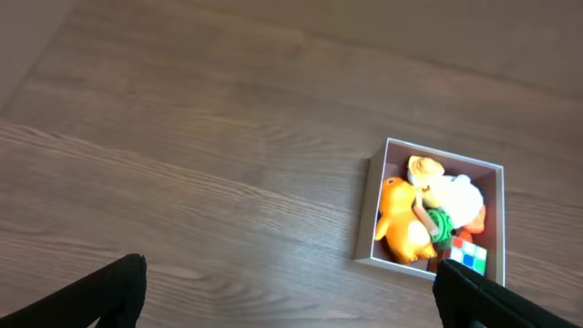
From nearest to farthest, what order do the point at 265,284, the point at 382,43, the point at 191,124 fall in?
the point at 265,284 < the point at 191,124 < the point at 382,43

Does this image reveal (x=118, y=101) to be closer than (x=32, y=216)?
No

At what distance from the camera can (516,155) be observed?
0.584 m

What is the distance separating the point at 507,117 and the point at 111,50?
0.838 meters

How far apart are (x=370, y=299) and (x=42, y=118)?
2.196 ft

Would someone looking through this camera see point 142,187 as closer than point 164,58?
Yes

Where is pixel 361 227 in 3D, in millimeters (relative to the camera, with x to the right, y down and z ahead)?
(116, 106, 505)

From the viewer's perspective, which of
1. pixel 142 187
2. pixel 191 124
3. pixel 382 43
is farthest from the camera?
pixel 382 43

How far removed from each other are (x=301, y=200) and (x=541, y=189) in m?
0.465

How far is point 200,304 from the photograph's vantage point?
1.498ft

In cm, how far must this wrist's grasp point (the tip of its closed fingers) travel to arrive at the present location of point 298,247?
41.5

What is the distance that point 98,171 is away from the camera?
518 mm

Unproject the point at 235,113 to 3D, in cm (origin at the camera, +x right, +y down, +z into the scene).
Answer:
(-11.2, -10.0, 57.5)

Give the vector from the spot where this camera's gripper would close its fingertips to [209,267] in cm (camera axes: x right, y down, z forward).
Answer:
(-13.4, 13.2, 38.1)

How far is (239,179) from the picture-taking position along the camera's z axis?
20.84 inches

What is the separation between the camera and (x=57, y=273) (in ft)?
1.503

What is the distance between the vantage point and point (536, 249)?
0.521 m

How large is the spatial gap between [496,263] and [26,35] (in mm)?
960

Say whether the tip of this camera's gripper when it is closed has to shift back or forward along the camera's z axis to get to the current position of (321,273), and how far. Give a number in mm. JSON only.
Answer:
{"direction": "forward", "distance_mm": 388}

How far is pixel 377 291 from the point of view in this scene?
0.480 metres

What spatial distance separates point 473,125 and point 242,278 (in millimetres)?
536

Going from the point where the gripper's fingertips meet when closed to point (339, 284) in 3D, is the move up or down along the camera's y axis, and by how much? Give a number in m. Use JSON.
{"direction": "down", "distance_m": 0.161}

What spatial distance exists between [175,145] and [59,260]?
0.838 ft

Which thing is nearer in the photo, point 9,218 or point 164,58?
point 9,218

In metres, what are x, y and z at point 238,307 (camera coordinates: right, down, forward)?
(-0.085, 0.222, 0.459)

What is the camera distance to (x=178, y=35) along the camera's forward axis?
63.1 cm

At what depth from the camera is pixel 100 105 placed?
564 millimetres
